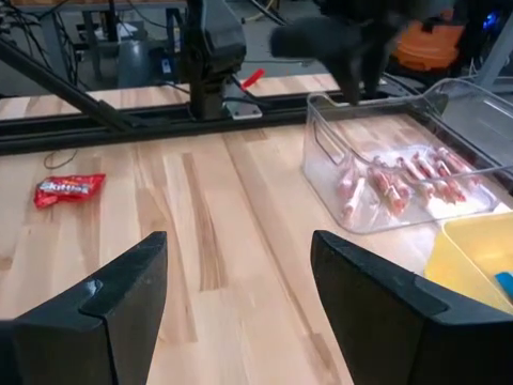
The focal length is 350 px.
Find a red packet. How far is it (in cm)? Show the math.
Location: (60, 188)
Edge pixels: (35, 194), (103, 182)
Span in the image = sqrt((103 - 35)**2 + (194 - 182)**2) = 69 px
True span ~ 8.3 cm
Distance = focal length * true span / span in the image = 350 * 8.3 / 69 = 42.1 cm
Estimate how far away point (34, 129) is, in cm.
53.4
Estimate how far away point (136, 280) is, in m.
0.073
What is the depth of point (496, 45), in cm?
251.3
